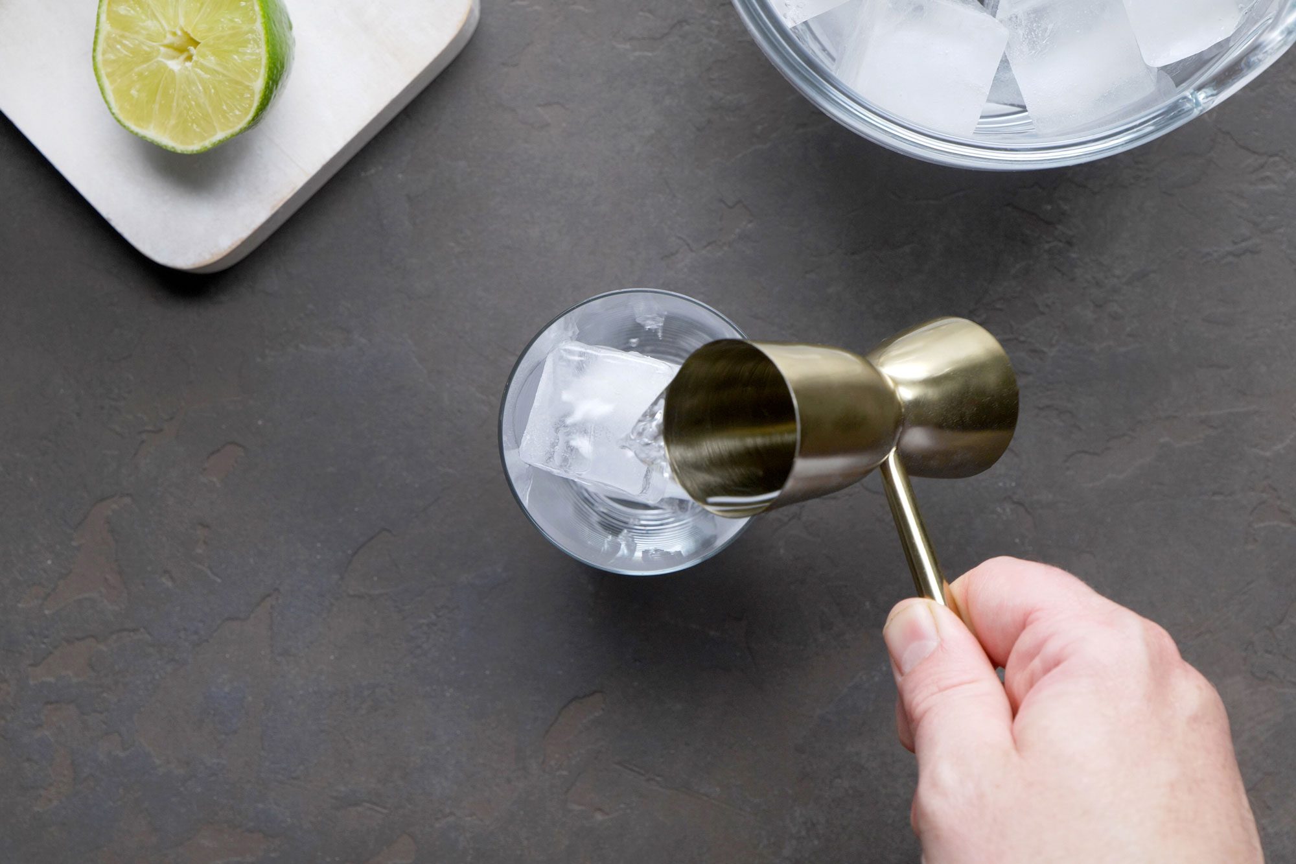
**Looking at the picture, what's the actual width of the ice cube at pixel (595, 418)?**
4.6 cm

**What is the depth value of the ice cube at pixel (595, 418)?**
38.7 cm

